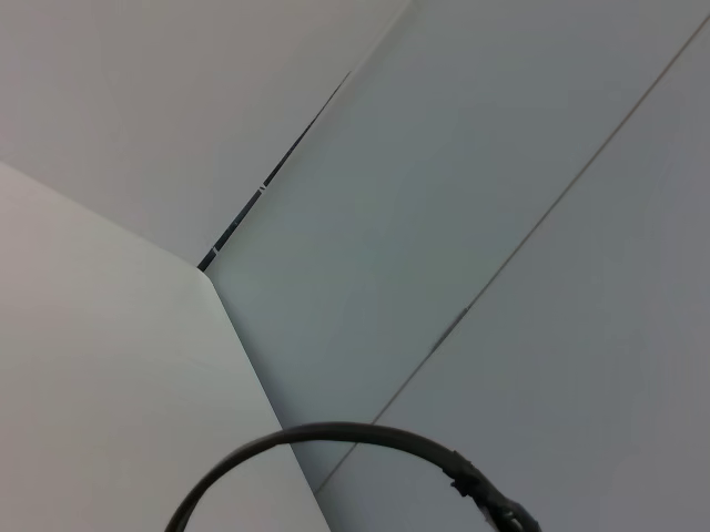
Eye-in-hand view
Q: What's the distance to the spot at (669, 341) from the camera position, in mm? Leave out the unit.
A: 436
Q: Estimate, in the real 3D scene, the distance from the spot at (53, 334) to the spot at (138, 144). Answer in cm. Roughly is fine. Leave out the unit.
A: 33
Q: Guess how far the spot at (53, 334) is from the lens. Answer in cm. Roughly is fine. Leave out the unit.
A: 50
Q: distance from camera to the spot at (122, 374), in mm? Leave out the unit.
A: 516
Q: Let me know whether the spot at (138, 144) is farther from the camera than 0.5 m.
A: Yes.
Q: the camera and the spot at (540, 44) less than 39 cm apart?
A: No.
